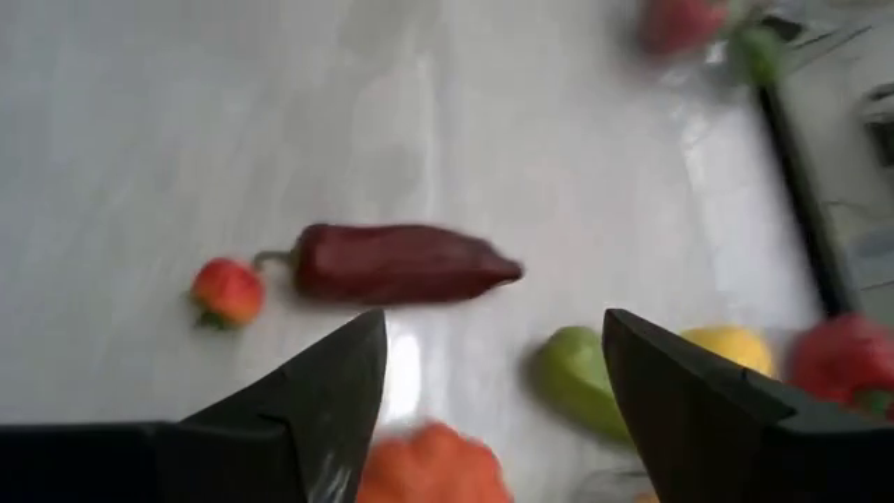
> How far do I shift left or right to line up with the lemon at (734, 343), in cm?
right 16.4 centimeters
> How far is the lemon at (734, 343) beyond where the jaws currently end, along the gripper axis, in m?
0.145 meters
